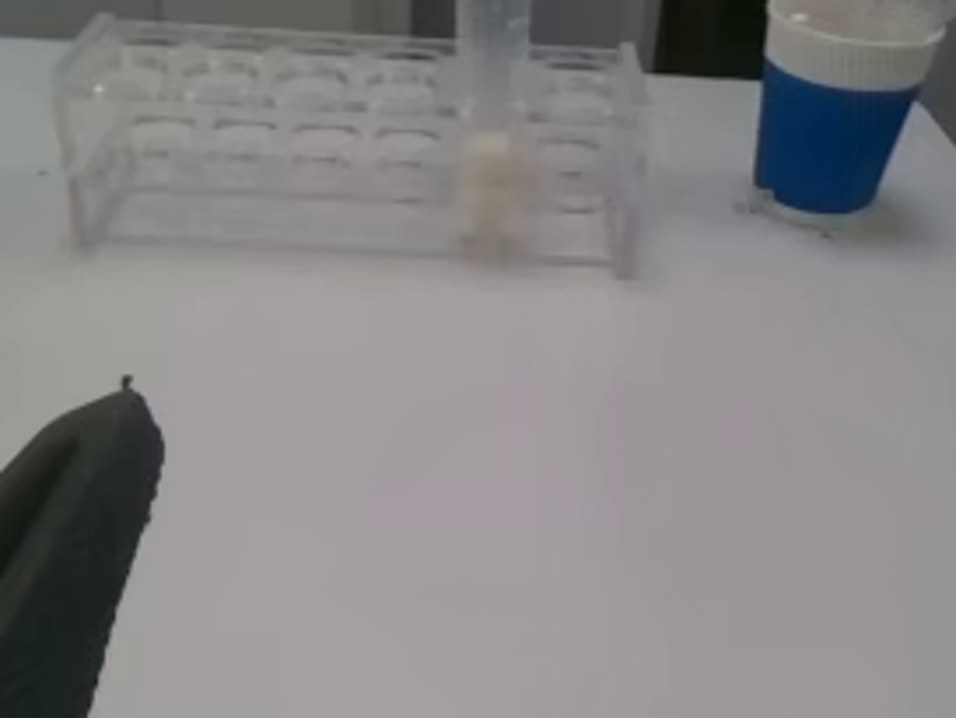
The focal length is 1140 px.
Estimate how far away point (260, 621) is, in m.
0.329
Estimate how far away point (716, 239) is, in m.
0.520
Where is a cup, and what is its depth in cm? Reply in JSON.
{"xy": [849, 47], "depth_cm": 48.0}
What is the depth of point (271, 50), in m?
0.494
